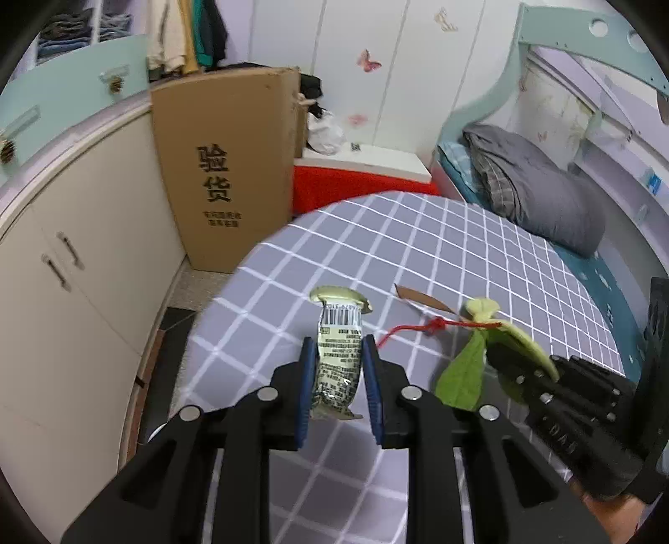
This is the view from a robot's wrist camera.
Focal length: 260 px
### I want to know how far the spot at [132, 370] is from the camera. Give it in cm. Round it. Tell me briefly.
The depth of the spot at [132, 370] is 65 cm.

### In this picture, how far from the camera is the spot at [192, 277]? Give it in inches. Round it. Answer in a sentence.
Measured from the camera, the spot at [192, 277] is 42 in away.

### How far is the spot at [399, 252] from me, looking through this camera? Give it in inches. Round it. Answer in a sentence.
Relative to the camera, the spot at [399, 252] sits at a depth of 10 in.

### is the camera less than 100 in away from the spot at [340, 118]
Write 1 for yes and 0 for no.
1

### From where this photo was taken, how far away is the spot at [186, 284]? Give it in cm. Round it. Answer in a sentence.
The camera is separated from the spot at [186, 284] by 103 cm.

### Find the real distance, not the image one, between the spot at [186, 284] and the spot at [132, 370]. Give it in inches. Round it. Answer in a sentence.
A straight line from the spot at [186, 284] to the spot at [132, 370] would be 19 in long.

